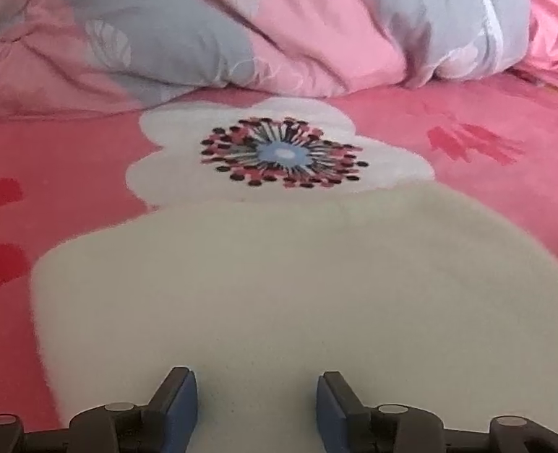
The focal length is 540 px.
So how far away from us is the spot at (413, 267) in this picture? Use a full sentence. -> Along the camera's viewing axis, the spot at (413, 267) is 0.211 meters out.
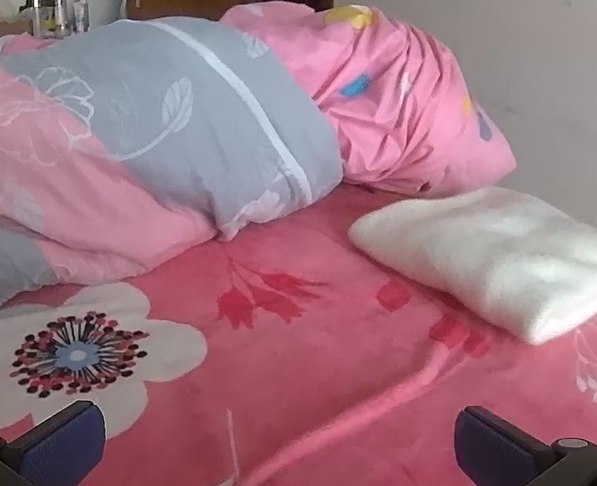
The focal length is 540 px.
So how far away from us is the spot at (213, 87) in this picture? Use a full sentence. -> Along the camera's viewing axis, the spot at (213, 87) is 0.518 meters out.
